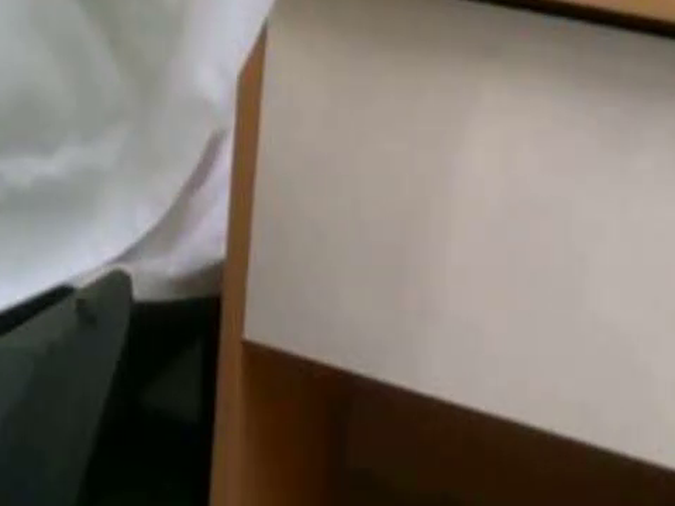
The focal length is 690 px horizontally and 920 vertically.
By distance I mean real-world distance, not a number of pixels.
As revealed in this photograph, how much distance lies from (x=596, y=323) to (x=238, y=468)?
20.5 cm

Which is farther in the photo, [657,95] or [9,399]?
[657,95]

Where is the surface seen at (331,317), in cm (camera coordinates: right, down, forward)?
(-0.2, 2.5, 34.9)

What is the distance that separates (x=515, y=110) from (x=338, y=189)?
87 mm

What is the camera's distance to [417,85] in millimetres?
311

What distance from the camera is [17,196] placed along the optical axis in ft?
0.685

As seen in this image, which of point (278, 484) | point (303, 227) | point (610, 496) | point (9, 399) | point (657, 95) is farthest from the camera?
point (610, 496)

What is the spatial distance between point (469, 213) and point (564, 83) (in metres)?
0.059

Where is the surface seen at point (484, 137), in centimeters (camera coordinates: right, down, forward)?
(6.6, -3.9, 30.6)

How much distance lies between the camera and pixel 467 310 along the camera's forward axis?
1.067 ft

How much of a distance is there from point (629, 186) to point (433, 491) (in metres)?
0.434

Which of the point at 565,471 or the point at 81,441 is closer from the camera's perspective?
the point at 81,441

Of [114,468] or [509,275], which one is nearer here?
[509,275]

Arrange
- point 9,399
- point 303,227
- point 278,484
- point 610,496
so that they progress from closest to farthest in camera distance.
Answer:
point 9,399, point 303,227, point 278,484, point 610,496

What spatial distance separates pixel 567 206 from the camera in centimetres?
30.1

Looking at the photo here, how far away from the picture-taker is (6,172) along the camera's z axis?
20.4 cm

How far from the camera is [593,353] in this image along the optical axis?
0.311 meters

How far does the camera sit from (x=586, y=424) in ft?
1.049

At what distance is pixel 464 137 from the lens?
309mm

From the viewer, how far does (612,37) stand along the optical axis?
11.21 inches

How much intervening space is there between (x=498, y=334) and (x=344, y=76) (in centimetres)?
11.6

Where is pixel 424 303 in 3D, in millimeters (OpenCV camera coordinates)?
(43, 18, 331)

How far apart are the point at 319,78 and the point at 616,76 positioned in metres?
0.131
